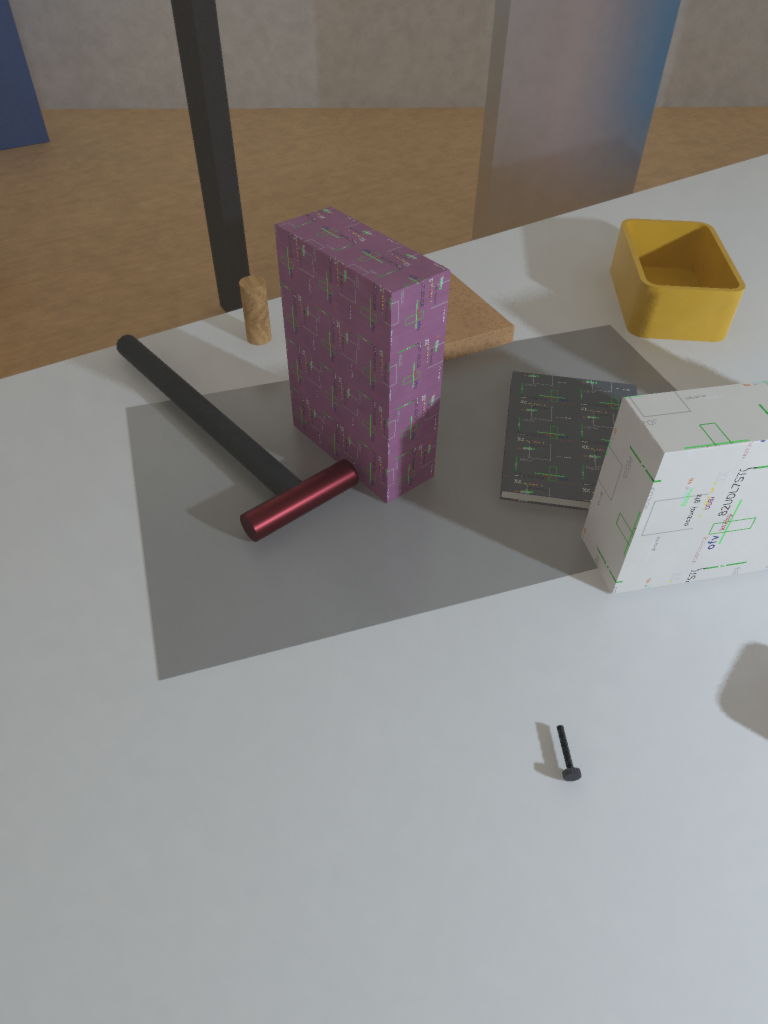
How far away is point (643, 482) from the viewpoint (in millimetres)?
512

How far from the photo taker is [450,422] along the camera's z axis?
0.742 meters

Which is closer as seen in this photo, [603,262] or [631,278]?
[631,278]

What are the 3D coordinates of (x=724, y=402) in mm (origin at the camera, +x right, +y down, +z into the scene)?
(245, -79, 522)

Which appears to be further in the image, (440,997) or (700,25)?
(700,25)

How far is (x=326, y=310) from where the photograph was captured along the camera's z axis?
586 millimetres

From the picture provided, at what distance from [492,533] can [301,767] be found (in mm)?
261

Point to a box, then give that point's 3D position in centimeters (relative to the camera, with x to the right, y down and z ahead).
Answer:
(363, 346), at (-1.6, -13.0, 56.8)

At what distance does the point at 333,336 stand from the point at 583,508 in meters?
0.269

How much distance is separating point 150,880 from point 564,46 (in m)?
2.155

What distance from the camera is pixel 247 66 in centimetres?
351.7

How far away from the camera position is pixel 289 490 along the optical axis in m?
0.630

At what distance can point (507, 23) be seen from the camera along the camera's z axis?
1.781 meters

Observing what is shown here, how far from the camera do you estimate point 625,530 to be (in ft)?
1.799

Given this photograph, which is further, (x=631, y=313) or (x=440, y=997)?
(x=631, y=313)

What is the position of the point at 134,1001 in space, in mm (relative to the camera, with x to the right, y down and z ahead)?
(-133, 261, 387)

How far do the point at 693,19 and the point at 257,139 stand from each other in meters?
2.169

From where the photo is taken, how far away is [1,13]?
9.540 feet

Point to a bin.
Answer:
[675,265]
